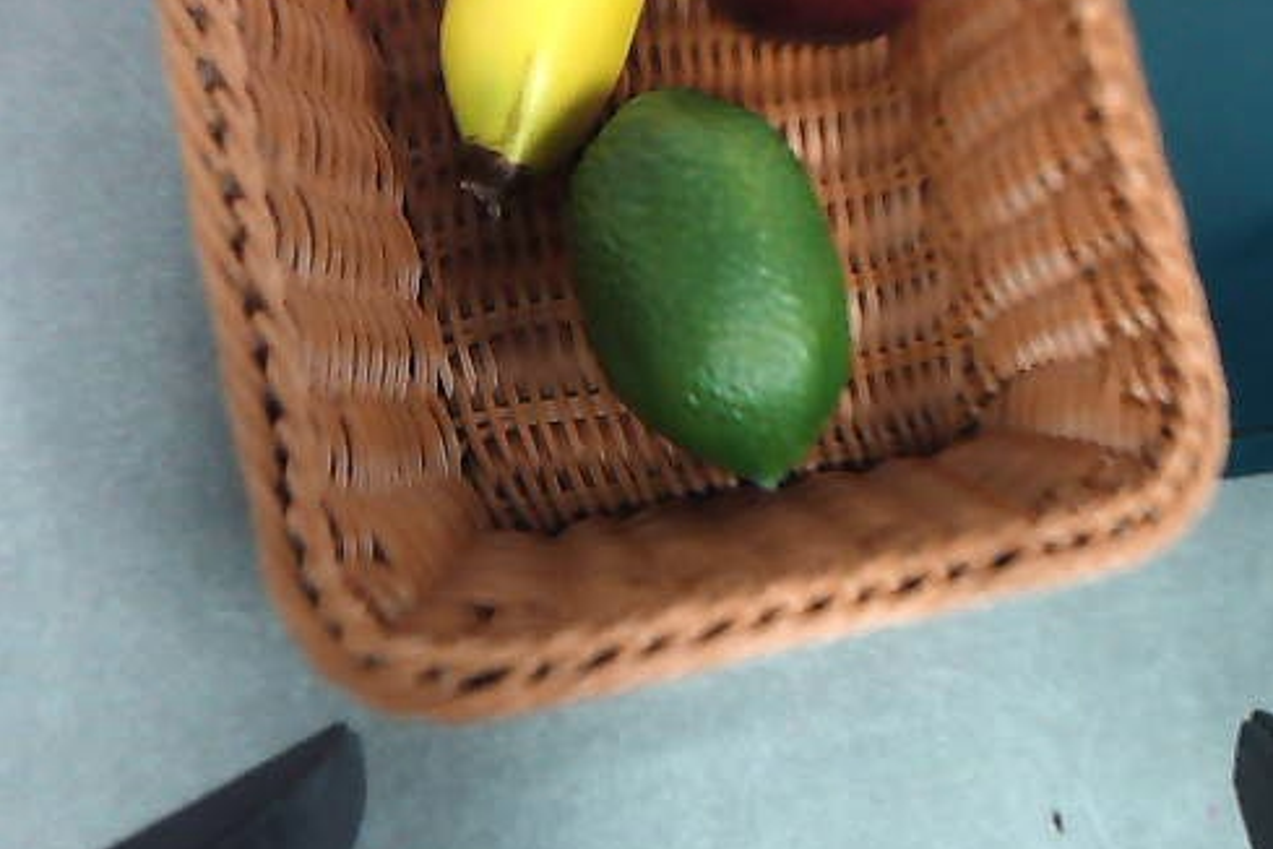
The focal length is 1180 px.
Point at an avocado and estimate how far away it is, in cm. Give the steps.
Pixel: (711, 279)
Edge pixels: (659, 93), (764, 488)
Apparent span = sqrt((764 - 659)^2 + (488 - 93)^2) = 409 px
Real span ≈ 8.8 cm
Distance = focal length * real span / apparent span = 1180 * 8.8 / 409 = 25.4 cm
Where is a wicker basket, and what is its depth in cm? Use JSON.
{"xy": [738, 597], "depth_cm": 22.8}
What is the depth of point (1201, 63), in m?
0.343
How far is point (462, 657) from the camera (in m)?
0.215
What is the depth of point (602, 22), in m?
0.267
